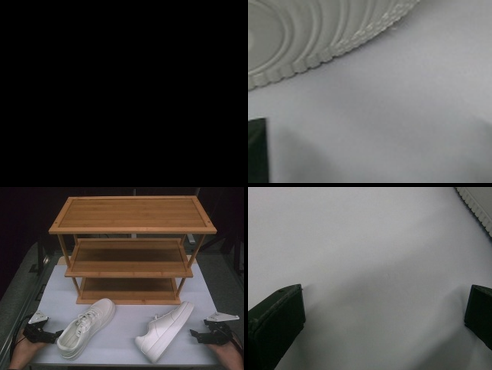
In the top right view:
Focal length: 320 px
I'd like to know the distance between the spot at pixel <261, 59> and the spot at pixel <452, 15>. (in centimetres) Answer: I'd say 8.7 cm.
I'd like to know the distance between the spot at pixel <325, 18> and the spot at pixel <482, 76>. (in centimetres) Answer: I'd say 6.9 cm.
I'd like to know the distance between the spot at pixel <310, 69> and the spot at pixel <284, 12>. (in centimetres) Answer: I'd say 4.0 cm.
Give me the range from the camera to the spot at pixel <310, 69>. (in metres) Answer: That's 0.130 m.
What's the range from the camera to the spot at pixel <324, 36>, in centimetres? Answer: The camera is 10.8 cm from the spot at pixel <324, 36>.
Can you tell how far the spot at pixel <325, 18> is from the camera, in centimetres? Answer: Roughly 10.1 cm from the viewpoint.
